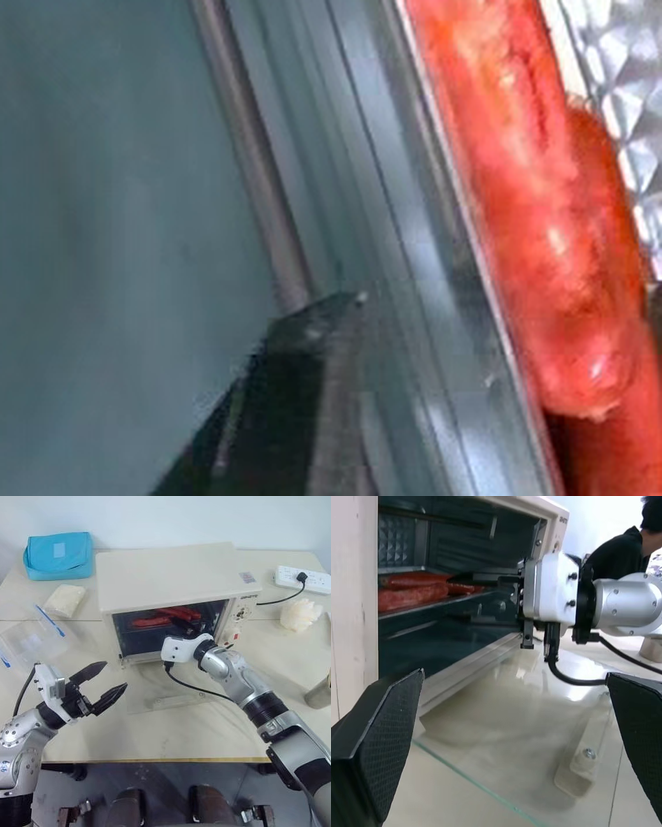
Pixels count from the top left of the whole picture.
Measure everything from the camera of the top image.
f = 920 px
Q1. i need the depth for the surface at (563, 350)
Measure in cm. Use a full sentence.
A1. The camera is separated from the surface at (563, 350) by 9.8 centimeters.

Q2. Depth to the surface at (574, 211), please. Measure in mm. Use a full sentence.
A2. From where the picture was taken, the surface at (574, 211) is about 98 millimeters away.

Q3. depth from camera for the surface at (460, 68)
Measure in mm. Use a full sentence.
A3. The surface at (460, 68) has a depth from the camera of 101 millimeters.

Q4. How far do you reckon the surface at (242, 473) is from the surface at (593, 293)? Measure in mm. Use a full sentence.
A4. The 3D distance between the surface at (242, 473) and the surface at (593, 293) comes to 47 millimeters.

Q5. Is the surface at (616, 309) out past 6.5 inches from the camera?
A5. nope

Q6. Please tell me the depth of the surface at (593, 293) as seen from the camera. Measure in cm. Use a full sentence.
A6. The camera is separated from the surface at (593, 293) by 9.7 centimeters.

